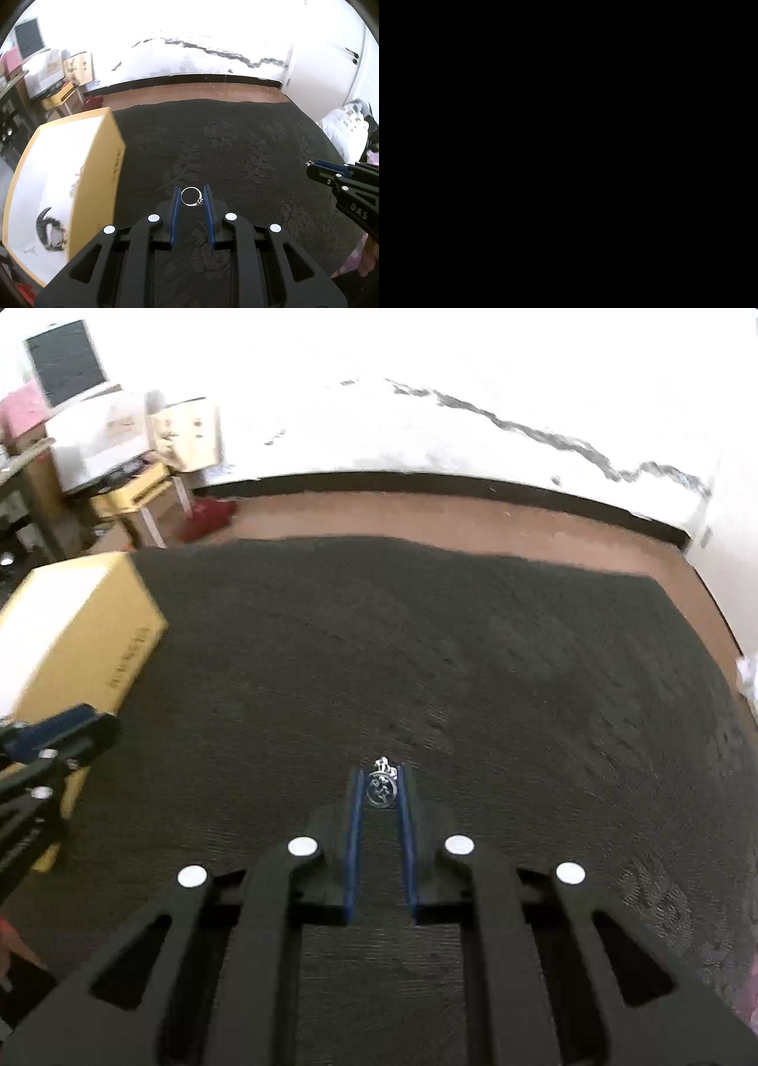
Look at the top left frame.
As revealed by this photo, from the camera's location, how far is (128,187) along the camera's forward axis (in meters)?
0.25

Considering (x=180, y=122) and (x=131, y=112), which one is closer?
(x=180, y=122)

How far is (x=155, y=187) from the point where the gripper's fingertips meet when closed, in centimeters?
13.7

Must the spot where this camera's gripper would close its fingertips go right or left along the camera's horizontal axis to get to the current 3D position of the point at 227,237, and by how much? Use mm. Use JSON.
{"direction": "right", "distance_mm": 20}

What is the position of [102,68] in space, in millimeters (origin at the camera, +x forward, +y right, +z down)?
(1135, -933, -898)

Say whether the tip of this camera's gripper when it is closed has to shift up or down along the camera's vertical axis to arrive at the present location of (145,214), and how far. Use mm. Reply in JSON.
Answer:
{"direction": "down", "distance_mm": 67}

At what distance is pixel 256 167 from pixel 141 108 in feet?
1.15

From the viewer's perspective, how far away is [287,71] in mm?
1301

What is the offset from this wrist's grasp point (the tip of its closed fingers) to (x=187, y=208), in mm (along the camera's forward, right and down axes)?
(97, -5, 57)

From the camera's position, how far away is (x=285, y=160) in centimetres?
28.9

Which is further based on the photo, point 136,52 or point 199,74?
point 199,74

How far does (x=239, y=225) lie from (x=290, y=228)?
0.23 metres

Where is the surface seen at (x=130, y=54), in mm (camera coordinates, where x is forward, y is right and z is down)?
(1110, -598, -982)

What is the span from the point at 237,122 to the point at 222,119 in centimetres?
4.1

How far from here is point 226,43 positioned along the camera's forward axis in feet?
3.76

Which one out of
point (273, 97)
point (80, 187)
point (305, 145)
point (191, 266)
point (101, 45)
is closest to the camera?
point (80, 187)

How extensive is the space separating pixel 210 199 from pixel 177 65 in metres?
1.53

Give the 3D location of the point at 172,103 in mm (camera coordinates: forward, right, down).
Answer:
(416, -53, -148)

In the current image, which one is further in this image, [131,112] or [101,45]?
[101,45]

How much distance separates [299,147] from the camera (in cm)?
31.8

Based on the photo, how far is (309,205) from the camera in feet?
0.71

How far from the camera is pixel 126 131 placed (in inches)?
13.36

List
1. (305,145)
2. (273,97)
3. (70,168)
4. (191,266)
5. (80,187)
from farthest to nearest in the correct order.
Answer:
(273,97), (305,145), (70,168), (191,266), (80,187)

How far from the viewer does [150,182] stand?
0.26m

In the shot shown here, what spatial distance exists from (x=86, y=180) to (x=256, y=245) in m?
0.19

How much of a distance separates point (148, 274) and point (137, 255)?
0.01 m

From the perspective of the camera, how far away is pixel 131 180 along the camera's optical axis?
25.6 cm
